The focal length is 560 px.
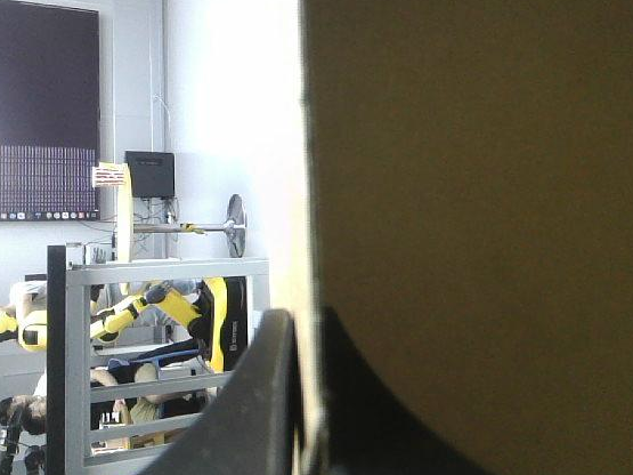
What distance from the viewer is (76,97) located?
19.487 ft

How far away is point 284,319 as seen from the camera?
11.0 centimetres

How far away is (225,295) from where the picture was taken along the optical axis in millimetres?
3699

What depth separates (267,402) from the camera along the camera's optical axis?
82 mm

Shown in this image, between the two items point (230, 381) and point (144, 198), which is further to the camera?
point (144, 198)

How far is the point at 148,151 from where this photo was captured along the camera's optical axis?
612.9 centimetres

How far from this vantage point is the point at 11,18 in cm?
570.5

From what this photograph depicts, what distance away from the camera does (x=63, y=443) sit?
5.801ft

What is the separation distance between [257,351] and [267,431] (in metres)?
0.024

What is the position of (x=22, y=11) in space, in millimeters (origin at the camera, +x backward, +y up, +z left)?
(-5735, 2366, 3085)

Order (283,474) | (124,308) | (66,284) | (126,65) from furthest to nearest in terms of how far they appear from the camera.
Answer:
(126,65) → (124,308) → (66,284) → (283,474)

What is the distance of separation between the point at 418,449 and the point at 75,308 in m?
1.859

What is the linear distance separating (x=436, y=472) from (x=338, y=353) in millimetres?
33

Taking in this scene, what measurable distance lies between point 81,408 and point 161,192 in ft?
14.966

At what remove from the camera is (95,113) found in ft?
19.690

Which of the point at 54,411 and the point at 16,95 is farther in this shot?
the point at 16,95

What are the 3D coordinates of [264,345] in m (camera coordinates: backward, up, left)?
(-0.099, -0.019, 0.009)
